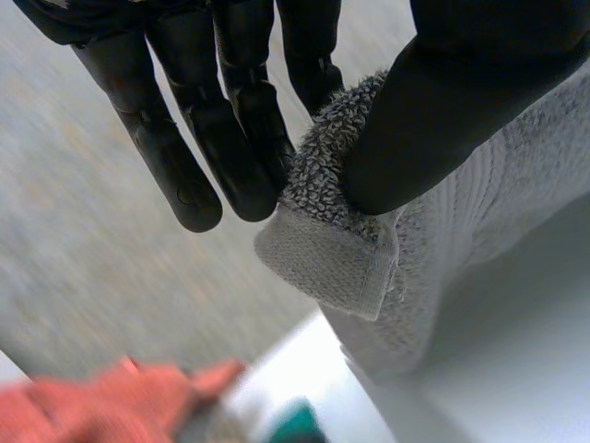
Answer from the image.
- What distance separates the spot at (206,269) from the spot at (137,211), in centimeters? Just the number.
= 13.4
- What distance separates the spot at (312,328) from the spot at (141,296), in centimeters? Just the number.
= 26.4
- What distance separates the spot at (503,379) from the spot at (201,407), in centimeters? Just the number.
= 25.0
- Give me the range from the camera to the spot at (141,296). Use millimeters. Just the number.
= 548
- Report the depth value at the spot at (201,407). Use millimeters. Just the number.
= 324
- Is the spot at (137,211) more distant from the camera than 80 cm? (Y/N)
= N
